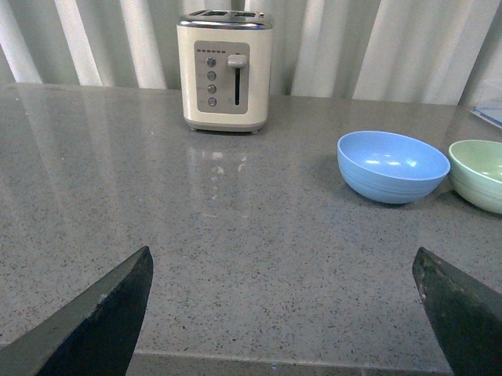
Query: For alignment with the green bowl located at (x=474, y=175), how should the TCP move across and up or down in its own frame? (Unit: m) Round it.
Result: 0.25 right / 0.09 down
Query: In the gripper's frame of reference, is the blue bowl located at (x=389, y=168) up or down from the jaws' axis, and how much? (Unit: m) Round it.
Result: 0.12 down
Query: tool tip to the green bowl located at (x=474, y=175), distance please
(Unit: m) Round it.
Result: 0.36
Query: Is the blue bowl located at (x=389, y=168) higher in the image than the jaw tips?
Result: yes
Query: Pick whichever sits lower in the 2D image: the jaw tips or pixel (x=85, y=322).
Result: pixel (x=85, y=322)
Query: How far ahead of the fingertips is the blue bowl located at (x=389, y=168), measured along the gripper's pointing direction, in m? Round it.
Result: 0.32
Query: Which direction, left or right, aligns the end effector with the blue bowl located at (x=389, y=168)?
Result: right
